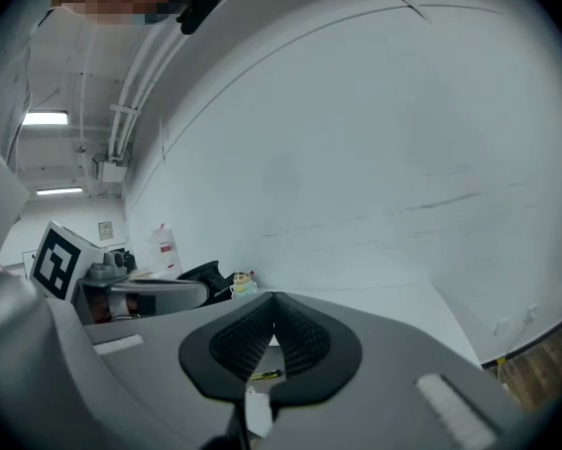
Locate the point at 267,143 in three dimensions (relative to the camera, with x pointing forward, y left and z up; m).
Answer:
(0.740, 0.072, 0.441)

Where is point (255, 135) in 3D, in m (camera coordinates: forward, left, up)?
(0.768, 0.145, 0.514)

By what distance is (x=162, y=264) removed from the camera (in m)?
1.341

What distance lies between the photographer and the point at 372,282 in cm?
58.7

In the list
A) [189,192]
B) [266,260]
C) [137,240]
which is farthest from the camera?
[137,240]

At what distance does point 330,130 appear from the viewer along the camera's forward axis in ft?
1.910

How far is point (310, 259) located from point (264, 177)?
484 mm

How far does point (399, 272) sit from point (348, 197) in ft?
1.266

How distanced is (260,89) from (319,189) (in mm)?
726

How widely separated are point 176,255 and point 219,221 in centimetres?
93.7

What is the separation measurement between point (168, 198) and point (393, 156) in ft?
6.411

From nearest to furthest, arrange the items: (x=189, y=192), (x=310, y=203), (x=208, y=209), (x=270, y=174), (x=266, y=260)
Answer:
(x=310, y=203) < (x=270, y=174) < (x=266, y=260) < (x=208, y=209) < (x=189, y=192)

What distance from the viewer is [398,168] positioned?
1.584 feet

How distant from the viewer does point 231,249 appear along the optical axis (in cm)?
97.3

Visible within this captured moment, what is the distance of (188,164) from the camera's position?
1.130 m

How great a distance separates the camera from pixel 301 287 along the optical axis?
2.472ft

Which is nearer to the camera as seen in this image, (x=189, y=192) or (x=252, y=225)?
(x=252, y=225)

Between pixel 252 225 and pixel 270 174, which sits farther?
pixel 252 225

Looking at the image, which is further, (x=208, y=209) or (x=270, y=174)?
(x=208, y=209)

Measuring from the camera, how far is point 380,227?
550mm

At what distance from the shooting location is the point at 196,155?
3.477ft

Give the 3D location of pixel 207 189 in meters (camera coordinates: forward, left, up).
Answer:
(1.028, 0.548, 0.262)

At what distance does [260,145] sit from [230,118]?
36.4 centimetres
